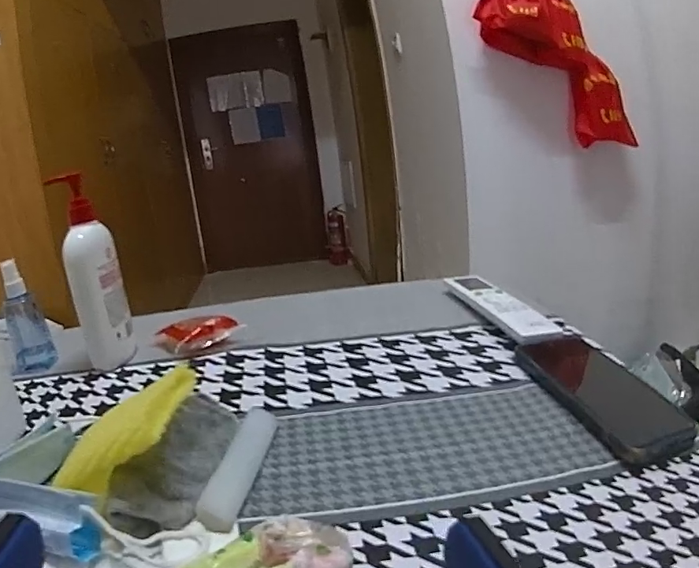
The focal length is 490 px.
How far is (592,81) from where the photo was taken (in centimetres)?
123.7

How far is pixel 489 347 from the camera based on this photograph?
1.410 feet

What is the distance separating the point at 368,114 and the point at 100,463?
9.075 feet

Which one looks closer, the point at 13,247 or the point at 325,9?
the point at 13,247

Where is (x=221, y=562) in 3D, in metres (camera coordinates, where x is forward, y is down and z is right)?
(0.165, 0.111, -0.048)

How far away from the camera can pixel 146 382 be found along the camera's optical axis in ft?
1.31

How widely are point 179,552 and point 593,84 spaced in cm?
153.3

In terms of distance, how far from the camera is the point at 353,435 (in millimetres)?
307

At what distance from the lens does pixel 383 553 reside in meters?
0.20

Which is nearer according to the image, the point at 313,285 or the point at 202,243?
the point at 313,285

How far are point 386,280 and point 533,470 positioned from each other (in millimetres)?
2765

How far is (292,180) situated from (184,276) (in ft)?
4.18

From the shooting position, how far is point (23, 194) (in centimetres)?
128.2

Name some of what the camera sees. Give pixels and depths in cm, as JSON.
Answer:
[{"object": "remote", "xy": [499, 305], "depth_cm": 47.8}, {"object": "white foam strip", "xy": [239, 474], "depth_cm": 25.1}, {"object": "blue spray bottle", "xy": [26, 328], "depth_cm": 43.5}, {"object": "grey cloth", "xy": [180, 458], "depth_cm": 23.1}, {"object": "black phone", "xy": [609, 411], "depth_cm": 29.3}]

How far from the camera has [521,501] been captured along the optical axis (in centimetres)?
23.5

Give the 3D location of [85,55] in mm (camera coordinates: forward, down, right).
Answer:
(1714, -1063, -1053)

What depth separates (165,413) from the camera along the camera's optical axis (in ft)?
0.72
